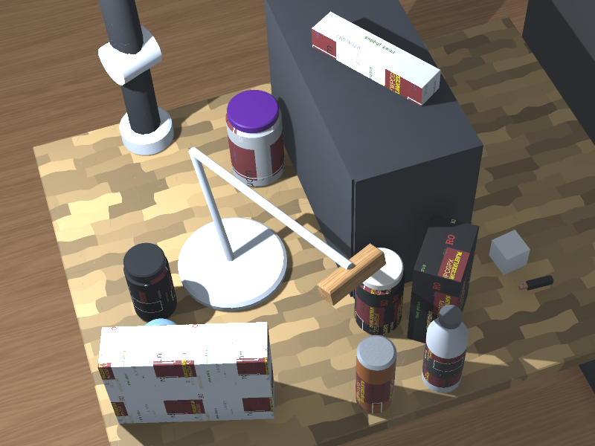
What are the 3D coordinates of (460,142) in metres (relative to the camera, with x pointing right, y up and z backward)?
(0.216, 0.107, -1.433)

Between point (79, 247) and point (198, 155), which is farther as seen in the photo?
point (79, 247)

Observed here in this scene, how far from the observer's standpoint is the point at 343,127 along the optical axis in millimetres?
1455

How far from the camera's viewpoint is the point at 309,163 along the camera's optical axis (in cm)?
164.6

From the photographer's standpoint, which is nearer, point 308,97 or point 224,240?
point 308,97

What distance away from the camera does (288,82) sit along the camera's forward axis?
1.619 metres

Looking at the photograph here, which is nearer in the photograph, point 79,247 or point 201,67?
point 79,247

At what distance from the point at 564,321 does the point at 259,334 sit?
47.9 centimetres

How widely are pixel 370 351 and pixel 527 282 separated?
328mm

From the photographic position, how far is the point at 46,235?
2.486m

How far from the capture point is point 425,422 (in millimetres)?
2178

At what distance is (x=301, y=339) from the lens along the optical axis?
1.590 m

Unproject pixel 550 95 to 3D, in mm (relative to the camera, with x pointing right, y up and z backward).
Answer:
(433, 219, -1857)

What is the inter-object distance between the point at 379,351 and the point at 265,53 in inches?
60.15

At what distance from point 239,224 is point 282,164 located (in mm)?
133

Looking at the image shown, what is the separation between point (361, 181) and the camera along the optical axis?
1.402m

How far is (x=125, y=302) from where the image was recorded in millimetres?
1637
